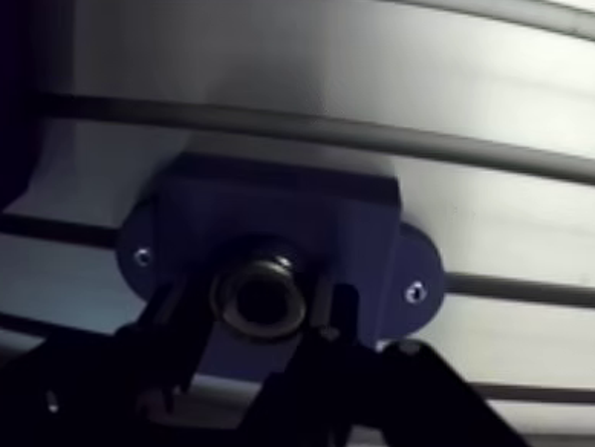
[INFO] depth at the spot at pixel (46, 314) (metres): 0.235
[INFO] the spot at pixel (464, 52) or the spot at pixel (477, 316) in front: spot at pixel (464, 52)
[INFO] the spot at pixel (26, 253)-the spot at pixel (29, 72) closer to camera: spot at pixel (29, 72)
[INFO] the spot at pixel (467, 149) distance from viewpoint (metres): 0.191
[INFO] the spot at pixel (531, 323) depth (from camera) (metres): 0.212
